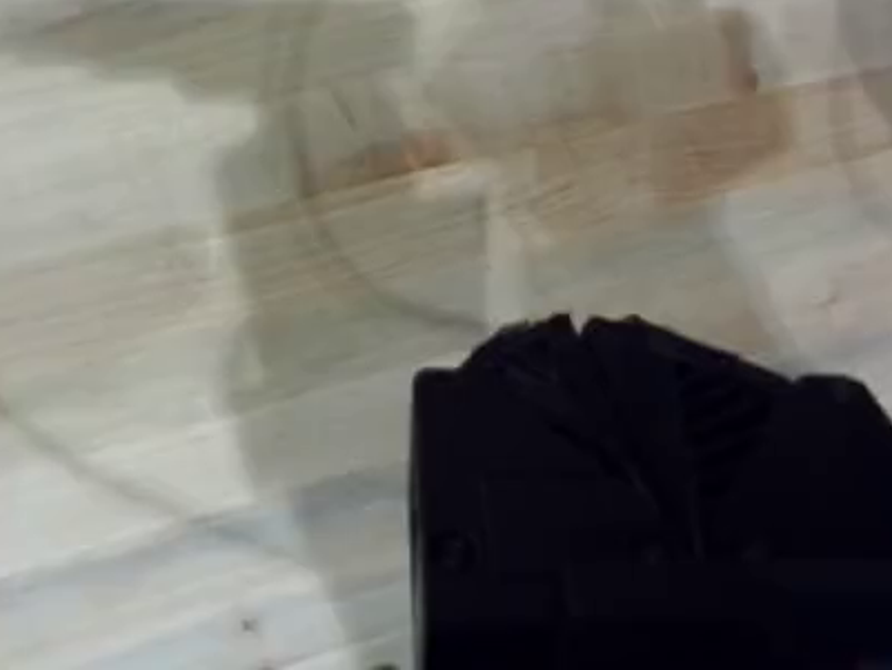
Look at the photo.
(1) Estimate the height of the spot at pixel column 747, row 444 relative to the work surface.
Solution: Approximately 0.276 m.
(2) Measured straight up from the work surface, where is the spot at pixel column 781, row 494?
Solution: Approximately 0.286 m.
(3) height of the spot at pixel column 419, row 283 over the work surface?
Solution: Approximately 0.000 m.
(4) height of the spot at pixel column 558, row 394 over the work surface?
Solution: Approximately 0.258 m.
